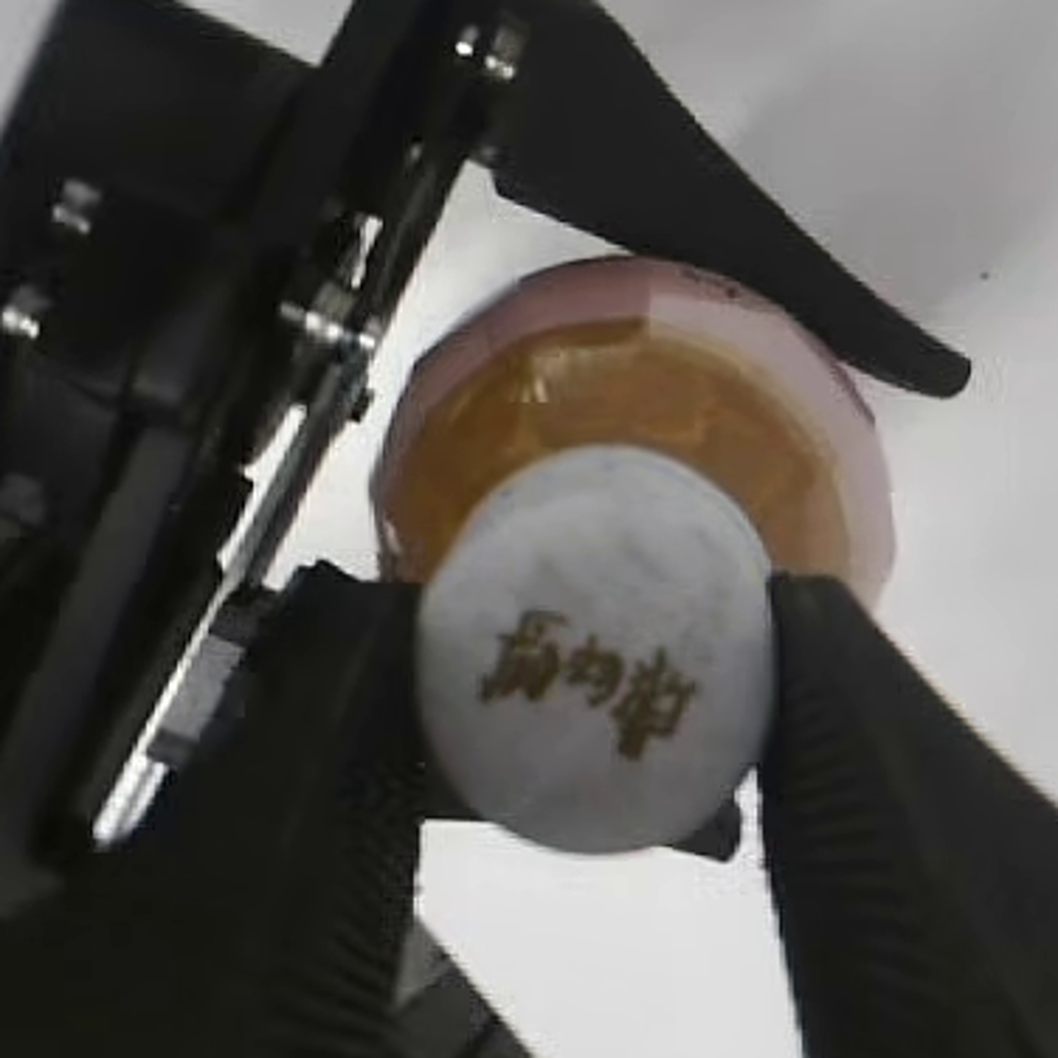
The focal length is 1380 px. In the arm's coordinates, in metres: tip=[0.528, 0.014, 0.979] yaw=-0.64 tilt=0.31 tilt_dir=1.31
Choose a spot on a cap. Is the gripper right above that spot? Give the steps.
Cap: at (595, 645)
Where the gripper would land: (598, 686)
Offset right in the image ~ 0.000 m
Offset up in the image ~ 0.008 m
Image right, in the arm's axes = (cos(yaw), sin(yaw)) = (cos(-0.64), sin(-0.64)) = (0.802, -0.597)
Image up, in the arm's axes = (-sin(yaw), cos(yaw)) = (0.597, 0.802)
Move = offset right * image right + offset up * image up = 0.000 * (0.802, -0.597) + 0.008 * (0.597, 0.802) = (0.005, 0.006) m
Goal = tip + move = (0.528, 0.014) + (0.005, 0.006) = (0.533, 0.020) m
Distance to move = sqrt(0.005**2 + 0.006**2) = 0.008 m
Lined up (within 0.02 m)? 0.008 < 0.02, so yes
